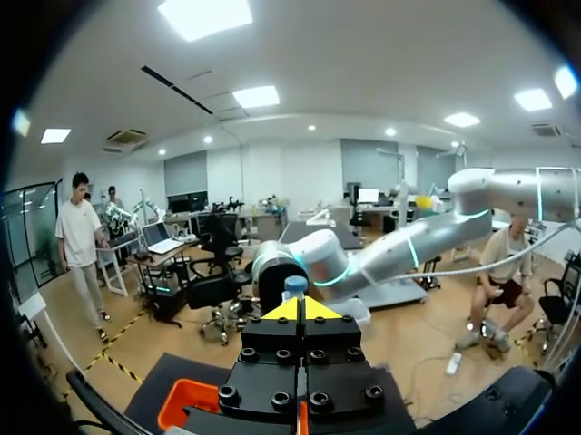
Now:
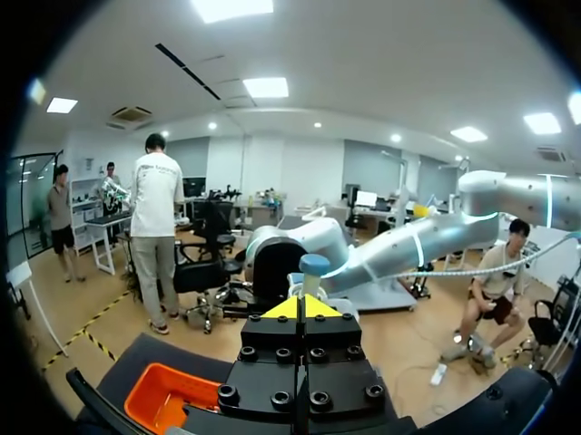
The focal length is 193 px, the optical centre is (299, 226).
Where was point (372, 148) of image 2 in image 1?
[369, 144]
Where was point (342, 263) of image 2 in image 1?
[342, 270]
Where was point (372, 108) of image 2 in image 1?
[363, 105]
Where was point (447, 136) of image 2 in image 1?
[440, 124]
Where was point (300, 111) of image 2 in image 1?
[292, 116]
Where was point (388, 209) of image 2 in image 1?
[391, 203]
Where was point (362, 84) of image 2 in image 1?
[351, 83]
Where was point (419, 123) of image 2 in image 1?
[412, 115]
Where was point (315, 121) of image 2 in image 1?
[309, 124]
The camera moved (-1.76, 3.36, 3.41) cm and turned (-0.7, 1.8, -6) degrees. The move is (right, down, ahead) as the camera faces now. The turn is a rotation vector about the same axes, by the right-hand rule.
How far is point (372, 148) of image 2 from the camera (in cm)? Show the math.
Match in image 1: (369, 144)
Lens distortion: too large to triangulate
Depth ≈ 469.1 cm
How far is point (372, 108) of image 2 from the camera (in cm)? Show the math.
Match in image 1: (363, 105)
Lens distortion: too large to triangulate
Depth ≈ 265.5 cm
